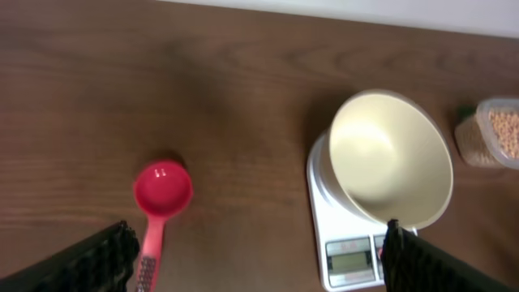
The forward distance from the fingertips along the gripper's axis to the scoop at (163, 187) is 204 millimeters.
The distance separating the scale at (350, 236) from the fingertips is 296 millimeters.
Measured sideways from the fingers, the position of the scoop at (163, 187) is 124 millimeters left.
